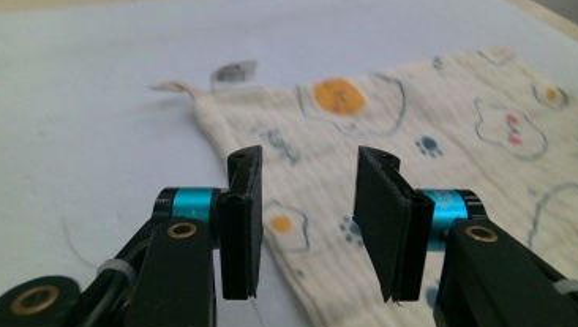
Between the small grey tag at pixel 234,70 and the point at 15,278, the one that comes first in depth is the point at 15,278.
Measured from the camera, the closer of the point at 335,92 and the point at 424,43 is the point at 335,92.
The point at 147,52 sits two hundred twenty-six millimetres from the camera.
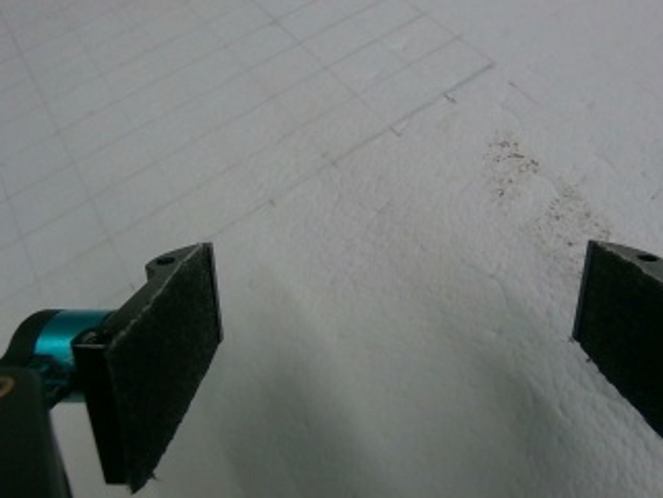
Between the point at 264,378 and the white mat at pixel 326,133, the one that comes first in depth is the point at 264,378.
Measured from the camera, the closer of the point at 123,84 and the point at 63,198 is the point at 63,198.
The point at 400,79 sits one hundred sixty-three millimetres from the camera.
